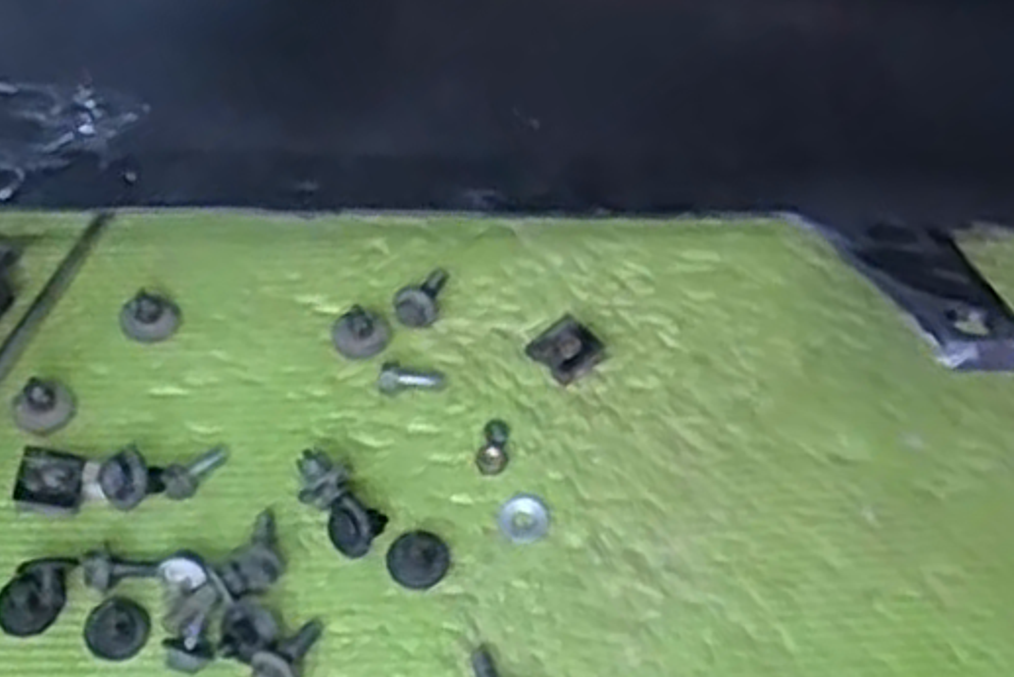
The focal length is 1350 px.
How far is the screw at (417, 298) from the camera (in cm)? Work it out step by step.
Opposite edges: (430, 272), (430, 327)
Real size ≈ 1.9 cm
Size in the image = 327 − 272 = 55 px
Depth = focal length × real size ÷ size in the image = 1350 × 1.9 ÷ 55 = 46.6 cm
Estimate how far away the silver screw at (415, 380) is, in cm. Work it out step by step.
Opposite edges: (376, 382), (445, 376)
Real size ≈ 2.4 cm
Size in the image = √((445 − 376)² + (382 − 376)²) = 69 px
Depth = focal length × real size ÷ size in the image = 1350 × 2.4 ÷ 69 = 47.0 cm
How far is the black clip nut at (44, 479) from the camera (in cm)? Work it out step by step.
Opposite edges: (14, 479), (84, 479)
Real size ≈ 2.2 cm
Size in the image = 84 − 14 = 70 px
Depth = focal length × real size ÷ size in the image = 1350 × 2.2 ÷ 70 = 42.4 cm
